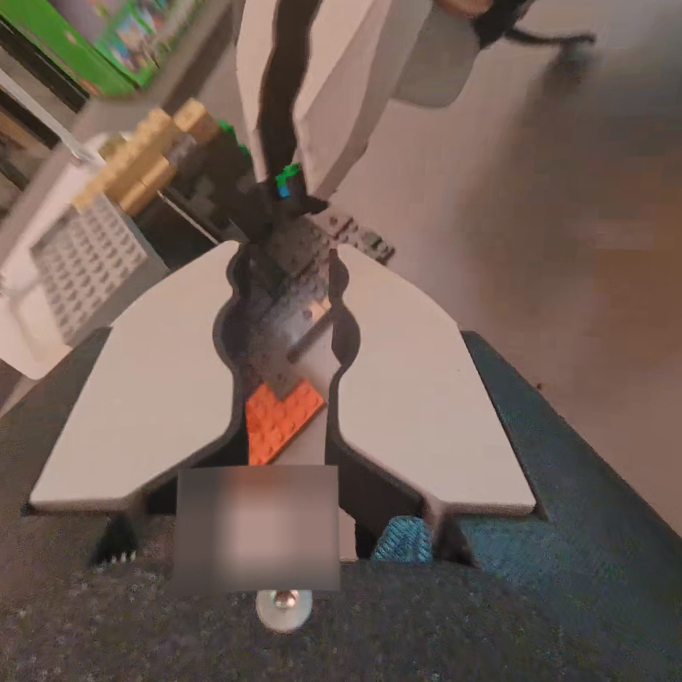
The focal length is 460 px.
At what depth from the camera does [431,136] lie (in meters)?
0.260

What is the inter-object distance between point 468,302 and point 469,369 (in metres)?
0.137

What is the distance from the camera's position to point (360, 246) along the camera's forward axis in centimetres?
25.1

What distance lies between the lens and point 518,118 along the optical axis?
242 mm

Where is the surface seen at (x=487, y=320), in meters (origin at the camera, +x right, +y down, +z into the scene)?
(0.063, -0.012, 0.213)

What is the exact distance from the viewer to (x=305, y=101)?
112mm

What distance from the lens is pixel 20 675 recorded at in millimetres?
45

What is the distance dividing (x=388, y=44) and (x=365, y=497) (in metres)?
0.100

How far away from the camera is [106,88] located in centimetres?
43.5

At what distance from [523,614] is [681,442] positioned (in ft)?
0.498

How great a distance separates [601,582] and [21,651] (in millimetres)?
64

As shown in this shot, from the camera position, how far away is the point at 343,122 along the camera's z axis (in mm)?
112

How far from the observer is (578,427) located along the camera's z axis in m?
0.187

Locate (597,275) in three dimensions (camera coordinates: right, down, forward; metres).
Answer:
(0.104, -0.030, 0.201)

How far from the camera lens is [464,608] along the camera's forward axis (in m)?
0.055

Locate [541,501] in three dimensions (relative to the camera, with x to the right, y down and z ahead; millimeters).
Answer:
(27, 21, 70)
